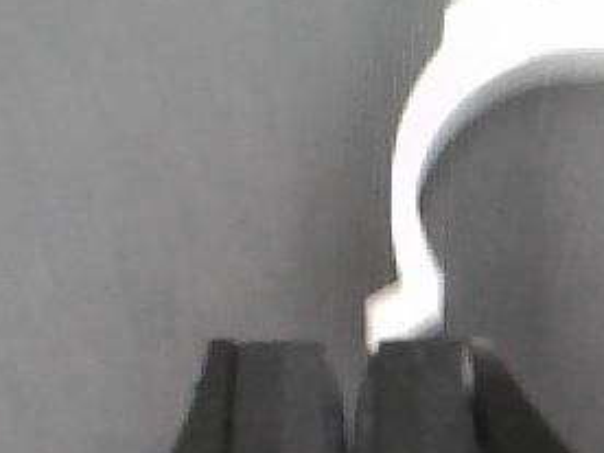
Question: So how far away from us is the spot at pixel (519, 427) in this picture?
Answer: 0.096 m.

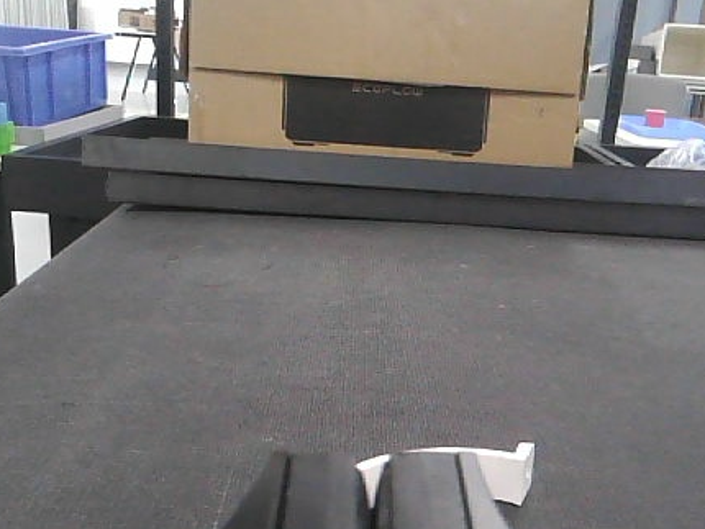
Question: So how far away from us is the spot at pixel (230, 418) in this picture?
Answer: 0.488 m.

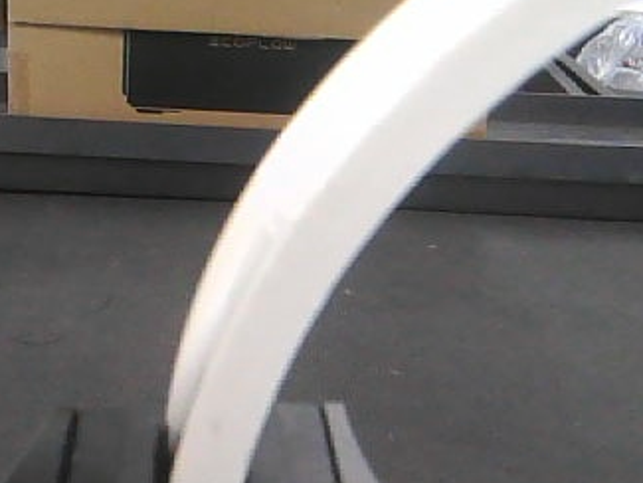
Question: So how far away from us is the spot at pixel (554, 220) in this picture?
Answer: 0.991 m.

